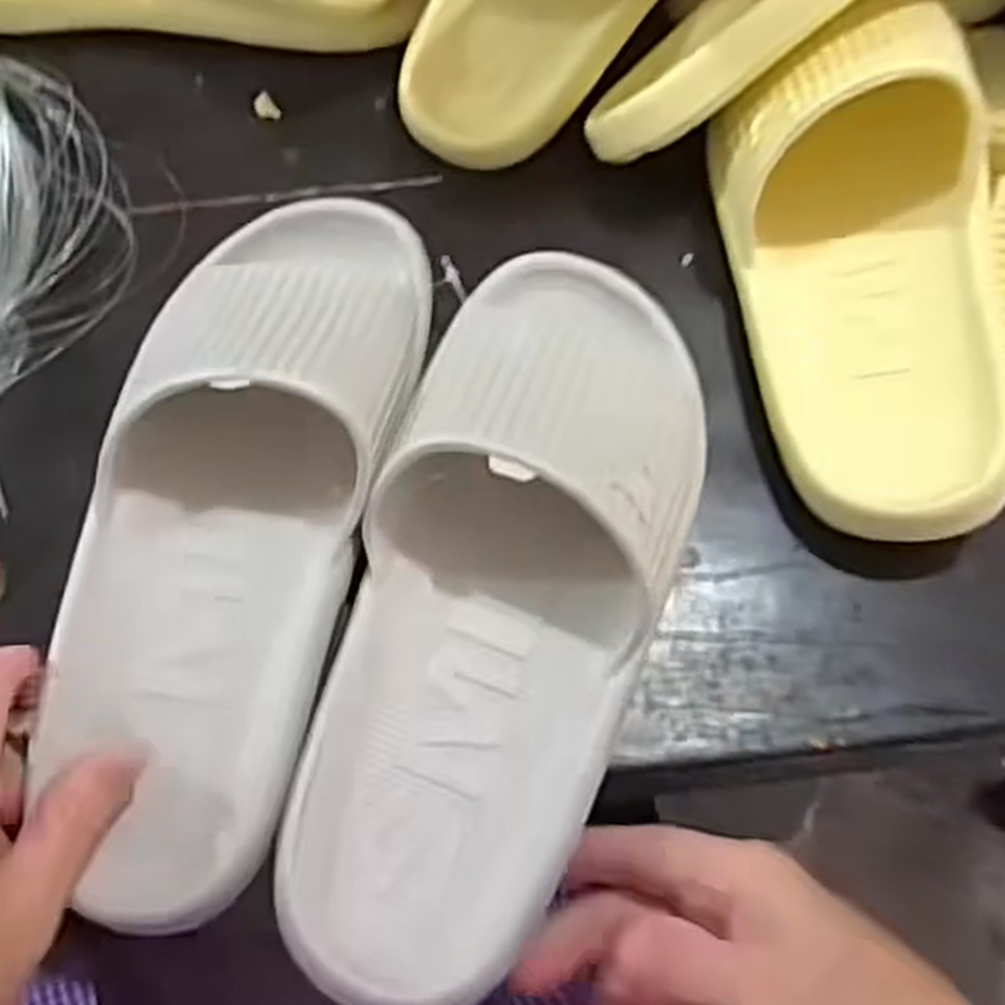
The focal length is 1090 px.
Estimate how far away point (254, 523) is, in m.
0.351
